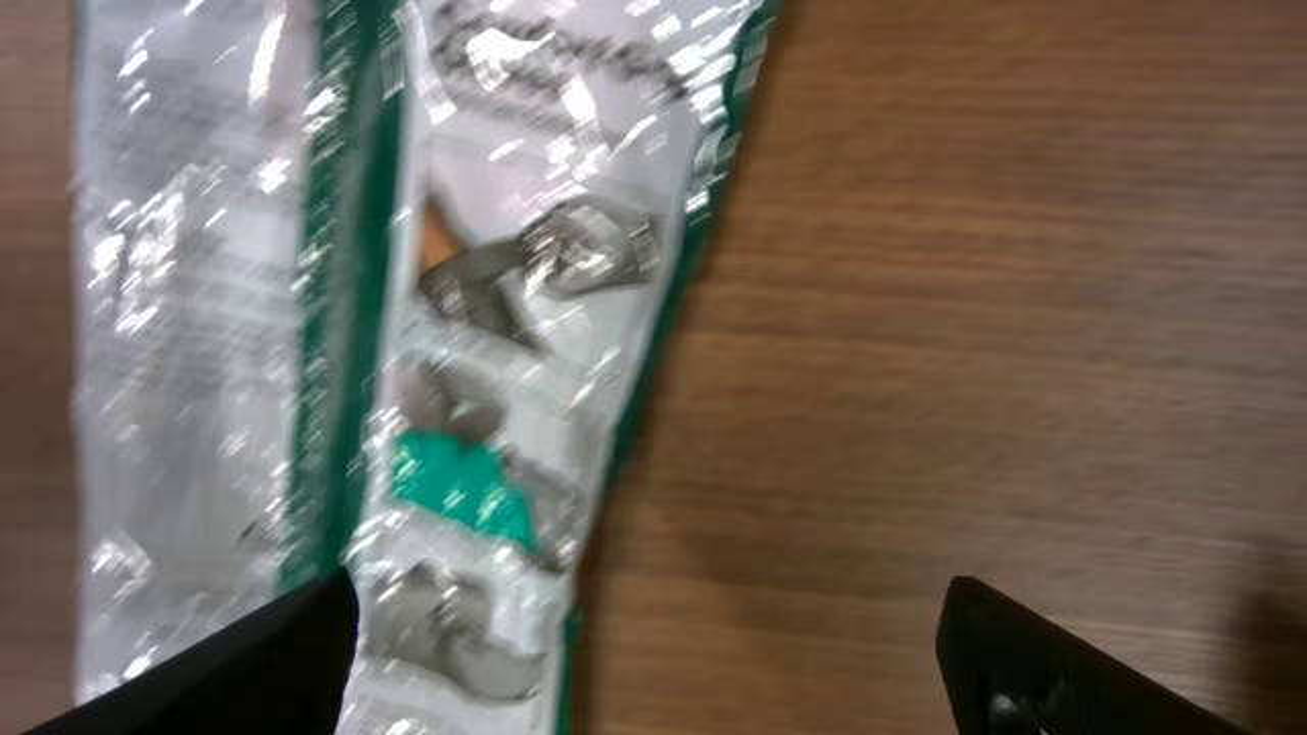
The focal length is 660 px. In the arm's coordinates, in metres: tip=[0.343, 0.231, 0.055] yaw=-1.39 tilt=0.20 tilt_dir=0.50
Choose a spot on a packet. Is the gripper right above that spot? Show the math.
Packet: at (583, 92)
Spot straight below the gripper: (665, 447)
Offset right in the picture ≈ -0.017 m
Offset up in the picture ≈ 0.079 m
Picture right, in the arm's axes = (cos(yaw), sin(yaw)) = (cos(-1.39), sin(-1.39)) = (0.180, -0.984)
Picture up, in the arm's axes = (-sin(yaw), cos(yaw)) = (0.984, 0.180)
Move = offset right · picture right + offset up · picture up = -0.017 · (0.180, -0.984) + 0.079 · (0.984, 0.180) = (0.075, 0.031) m
Target = tip + move = (0.343, 0.231) + (0.075, 0.031) = (0.418, 0.262) m
Length of the move = √(0.075² + 0.031²) = 0.081 m
Lined up (within 0.02 m)? 0.081 ≥ 0.02, so no
